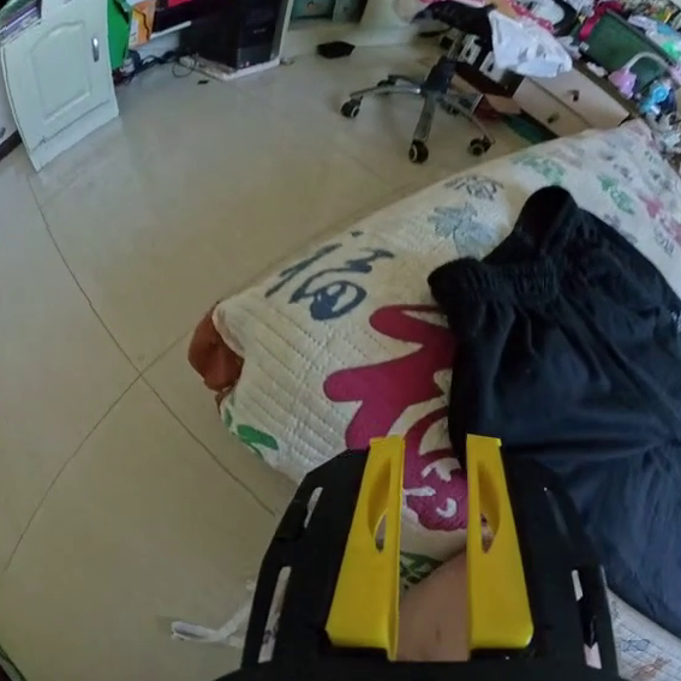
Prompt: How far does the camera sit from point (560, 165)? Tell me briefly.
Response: The camera sees point (560, 165) at a depth of 542 millimetres.

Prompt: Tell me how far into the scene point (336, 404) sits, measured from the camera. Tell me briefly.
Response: The distance from the camera to point (336, 404) is 260 millimetres.

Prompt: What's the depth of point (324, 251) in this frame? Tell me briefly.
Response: Point (324, 251) appears at a camera distance of 340 millimetres.

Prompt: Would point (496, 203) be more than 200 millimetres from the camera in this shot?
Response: Yes.

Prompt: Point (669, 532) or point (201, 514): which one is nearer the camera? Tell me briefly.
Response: Looking at point (669, 532) and point (201, 514), the camera sits closer to point (669, 532).

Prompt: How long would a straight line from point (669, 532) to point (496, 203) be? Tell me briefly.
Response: Between point (669, 532) and point (496, 203), the distance is 491 millimetres.

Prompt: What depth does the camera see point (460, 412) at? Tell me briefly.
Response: From the viewpoint of this photo, point (460, 412) is 239 millimetres away.

